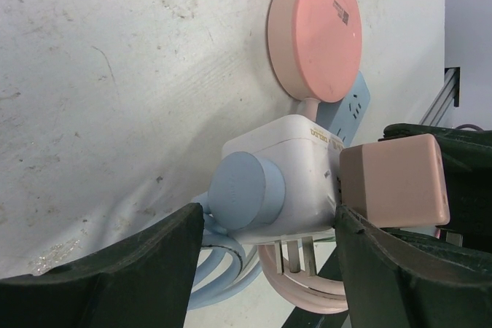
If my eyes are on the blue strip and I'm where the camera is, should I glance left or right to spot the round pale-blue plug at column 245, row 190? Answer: left
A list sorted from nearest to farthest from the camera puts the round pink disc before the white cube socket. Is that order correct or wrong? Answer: wrong
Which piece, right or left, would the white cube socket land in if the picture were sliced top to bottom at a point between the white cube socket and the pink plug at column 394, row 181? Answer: left
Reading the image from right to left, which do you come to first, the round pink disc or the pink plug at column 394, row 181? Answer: the pink plug
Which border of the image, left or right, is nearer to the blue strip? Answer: right
